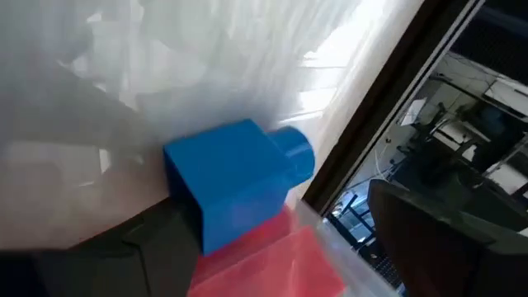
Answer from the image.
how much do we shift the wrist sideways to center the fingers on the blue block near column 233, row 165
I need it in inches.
0.8 left
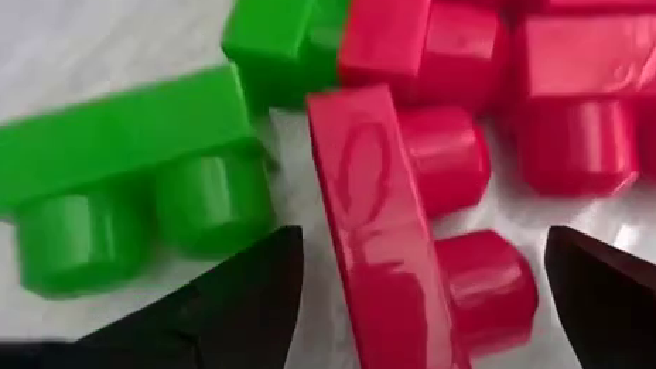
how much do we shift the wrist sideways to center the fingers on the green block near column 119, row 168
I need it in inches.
2.6 left
